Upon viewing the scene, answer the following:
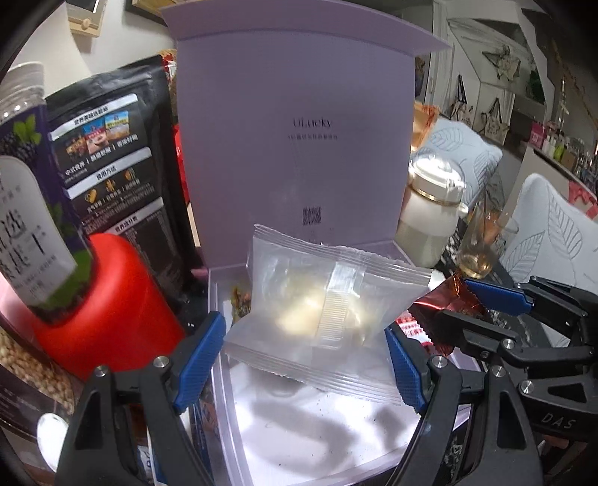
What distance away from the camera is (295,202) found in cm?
21.0

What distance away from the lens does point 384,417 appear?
0.165 metres

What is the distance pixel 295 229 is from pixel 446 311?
0.159 m

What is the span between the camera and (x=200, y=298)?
260mm

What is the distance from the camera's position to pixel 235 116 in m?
0.154

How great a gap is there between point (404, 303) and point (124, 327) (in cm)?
14.3

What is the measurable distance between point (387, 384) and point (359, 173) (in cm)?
18.3

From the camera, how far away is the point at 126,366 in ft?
0.295

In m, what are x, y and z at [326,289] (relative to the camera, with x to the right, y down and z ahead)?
(0.012, 0.016, 0.096)

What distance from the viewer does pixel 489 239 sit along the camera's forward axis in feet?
0.826

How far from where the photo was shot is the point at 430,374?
63 mm

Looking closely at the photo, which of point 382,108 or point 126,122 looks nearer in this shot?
point 126,122

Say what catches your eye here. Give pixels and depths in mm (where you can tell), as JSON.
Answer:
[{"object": "clear packet", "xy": [320, 299]}, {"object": "open lilac box", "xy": [225, 393], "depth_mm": 158}]

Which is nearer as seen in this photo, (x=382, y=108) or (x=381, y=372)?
(x=381, y=372)

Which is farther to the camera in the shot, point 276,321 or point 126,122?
point 126,122

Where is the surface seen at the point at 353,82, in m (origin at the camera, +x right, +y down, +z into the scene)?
(0.048, -0.148, 0.155)

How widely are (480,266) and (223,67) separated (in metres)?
0.422

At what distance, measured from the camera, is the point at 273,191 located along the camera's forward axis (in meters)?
0.199
